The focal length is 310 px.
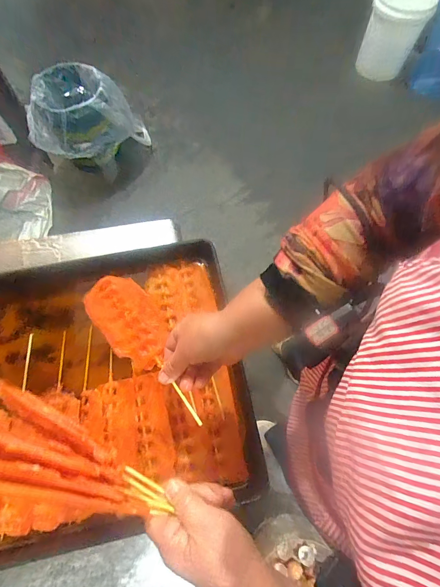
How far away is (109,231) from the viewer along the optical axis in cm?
59.4

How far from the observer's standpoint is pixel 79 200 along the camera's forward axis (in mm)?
1505

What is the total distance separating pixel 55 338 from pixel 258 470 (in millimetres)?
385

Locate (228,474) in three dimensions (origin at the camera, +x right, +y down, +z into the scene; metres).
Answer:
(0.011, 0.256, 0.436)

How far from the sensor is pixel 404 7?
60.71 inches

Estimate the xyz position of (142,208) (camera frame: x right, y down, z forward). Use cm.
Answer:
(-41.5, -45.1, 163.3)

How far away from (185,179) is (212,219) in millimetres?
278

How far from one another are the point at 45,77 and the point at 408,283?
1679 millimetres

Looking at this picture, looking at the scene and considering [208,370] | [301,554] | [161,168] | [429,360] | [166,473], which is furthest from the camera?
[161,168]

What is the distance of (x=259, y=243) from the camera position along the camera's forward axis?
1.613 m

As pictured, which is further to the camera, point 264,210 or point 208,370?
point 264,210

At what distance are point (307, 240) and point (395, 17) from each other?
2020 millimetres

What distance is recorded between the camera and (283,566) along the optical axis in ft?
2.688

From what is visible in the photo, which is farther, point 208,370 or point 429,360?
point 208,370

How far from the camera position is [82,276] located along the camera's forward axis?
532 mm

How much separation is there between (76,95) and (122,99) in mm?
205

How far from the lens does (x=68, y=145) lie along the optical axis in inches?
52.45

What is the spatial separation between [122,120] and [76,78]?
0.233 meters

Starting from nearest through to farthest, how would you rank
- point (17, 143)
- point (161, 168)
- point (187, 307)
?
1. point (187, 307)
2. point (17, 143)
3. point (161, 168)

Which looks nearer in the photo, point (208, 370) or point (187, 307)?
point (208, 370)

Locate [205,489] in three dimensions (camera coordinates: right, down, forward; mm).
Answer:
(-15, 192, 301)

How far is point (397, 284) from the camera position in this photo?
22.4cm

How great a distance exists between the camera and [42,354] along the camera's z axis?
0.508 m
